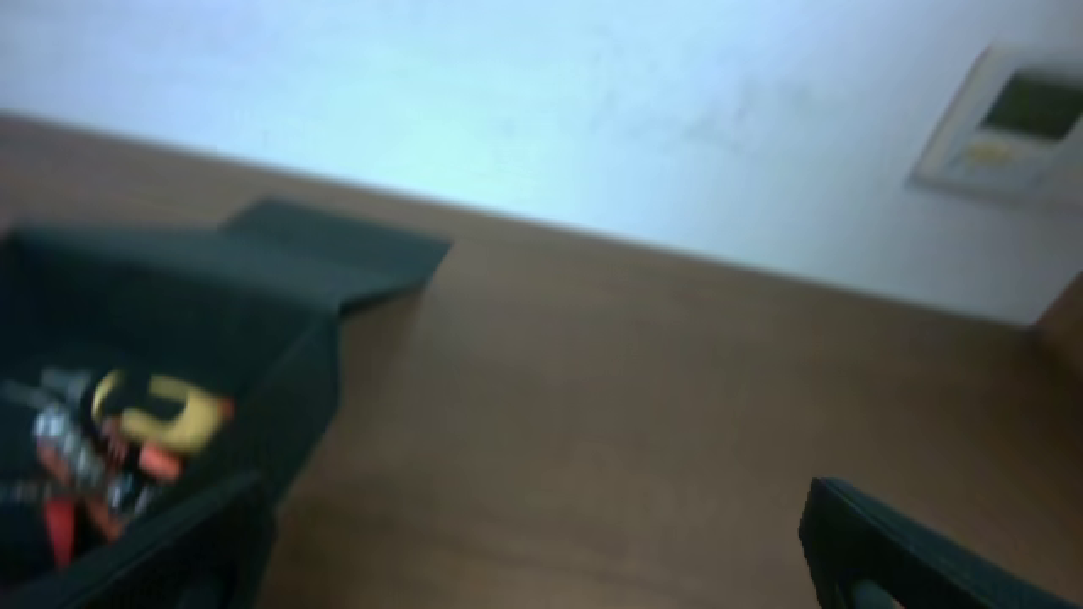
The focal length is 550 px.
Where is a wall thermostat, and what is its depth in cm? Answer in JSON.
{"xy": [1006, 144], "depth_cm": 51.5}
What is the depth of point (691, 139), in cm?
55.8
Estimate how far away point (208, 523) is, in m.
0.077
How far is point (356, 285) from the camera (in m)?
0.409
